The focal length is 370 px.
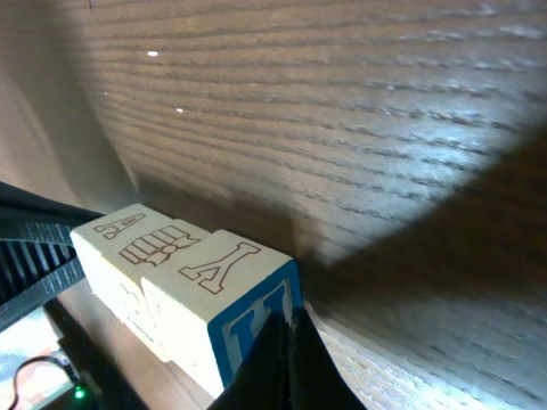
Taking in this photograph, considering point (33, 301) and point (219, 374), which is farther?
point (33, 301)

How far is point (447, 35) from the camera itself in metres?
0.05

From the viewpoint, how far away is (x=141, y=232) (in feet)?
0.43

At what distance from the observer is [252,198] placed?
0.10 metres

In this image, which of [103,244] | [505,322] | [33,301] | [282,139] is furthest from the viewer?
[33,301]

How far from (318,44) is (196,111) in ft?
0.15

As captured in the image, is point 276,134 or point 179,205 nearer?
point 276,134

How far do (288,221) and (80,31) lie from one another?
0.11 m

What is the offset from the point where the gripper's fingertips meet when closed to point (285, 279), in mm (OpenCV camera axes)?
(2, -15, 2)

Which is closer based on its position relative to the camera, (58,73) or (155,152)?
(155,152)

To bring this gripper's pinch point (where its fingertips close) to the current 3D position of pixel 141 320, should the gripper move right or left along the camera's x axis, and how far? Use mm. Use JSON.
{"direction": "left", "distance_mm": 42}

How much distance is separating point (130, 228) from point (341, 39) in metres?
0.10

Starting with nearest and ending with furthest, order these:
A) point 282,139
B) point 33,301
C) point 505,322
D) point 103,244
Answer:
point 505,322
point 282,139
point 103,244
point 33,301

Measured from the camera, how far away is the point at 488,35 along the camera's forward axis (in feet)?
0.16

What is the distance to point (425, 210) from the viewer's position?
0.214 ft

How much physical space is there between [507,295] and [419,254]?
0.01 m

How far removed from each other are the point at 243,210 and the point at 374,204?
44 millimetres

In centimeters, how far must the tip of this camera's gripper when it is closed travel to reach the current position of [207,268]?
2.6

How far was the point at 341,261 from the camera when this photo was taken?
8.5cm

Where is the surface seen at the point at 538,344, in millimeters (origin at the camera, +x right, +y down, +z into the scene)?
(44, 23, 60)

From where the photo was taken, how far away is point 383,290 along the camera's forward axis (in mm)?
80

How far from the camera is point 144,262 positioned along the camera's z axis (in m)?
0.11

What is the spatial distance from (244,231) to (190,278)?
2.1 cm

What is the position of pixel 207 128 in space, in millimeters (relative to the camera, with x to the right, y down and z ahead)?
(-18, -21, 103)

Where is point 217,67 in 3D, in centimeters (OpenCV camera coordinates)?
(-1.4, -3.3, 9.0)

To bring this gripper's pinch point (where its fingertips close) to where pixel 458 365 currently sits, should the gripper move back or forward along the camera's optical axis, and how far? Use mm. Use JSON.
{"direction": "back", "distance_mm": 22}

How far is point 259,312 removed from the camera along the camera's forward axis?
0.09 m
